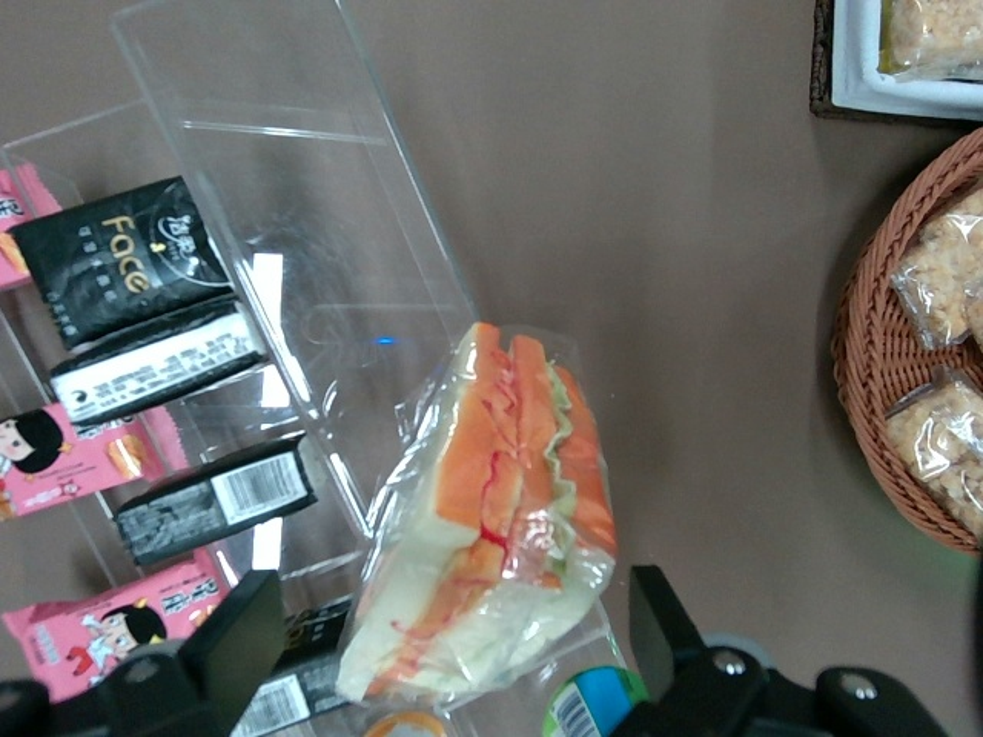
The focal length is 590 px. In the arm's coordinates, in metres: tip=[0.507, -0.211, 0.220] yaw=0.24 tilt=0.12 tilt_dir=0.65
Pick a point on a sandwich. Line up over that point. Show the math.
Sandwich: at (501, 522)
Going straight down, the gripper lands at: (461, 572)
Error right in the image ~ 0.009 m
Error up in the image ~ 0.020 m
Image right, in the arm's axes = (cos(yaw), sin(yaw)) = (cos(0.24), sin(0.24)) = (0.971, 0.238)
Image up, in the arm's axes = (-sin(yaw), cos(yaw)) = (-0.238, 0.971)
Move = error right * image right + error up * image up = 0.009 * (0.971, 0.238) + 0.020 * (-0.238, 0.971) = (0.004, 0.022) m
Target = tip + move = (0.507, -0.211) + (0.004, 0.022) = (0.511, -0.189) m
Length of the move = sqrt(0.004**2 + 0.022**2) = 0.022 m
Lined up before moving (within 0.02 m)? 0.022 >= 0.02, so no
